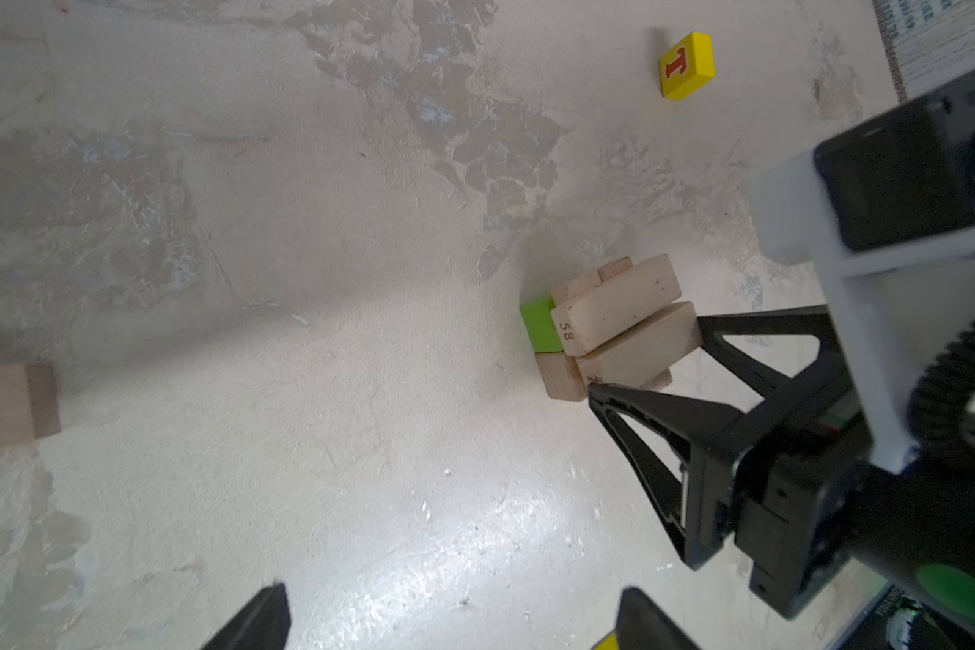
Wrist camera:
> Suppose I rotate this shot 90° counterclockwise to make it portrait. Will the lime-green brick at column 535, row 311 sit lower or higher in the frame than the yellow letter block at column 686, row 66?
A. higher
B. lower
B
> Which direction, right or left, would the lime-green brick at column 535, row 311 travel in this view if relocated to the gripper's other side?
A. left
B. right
A
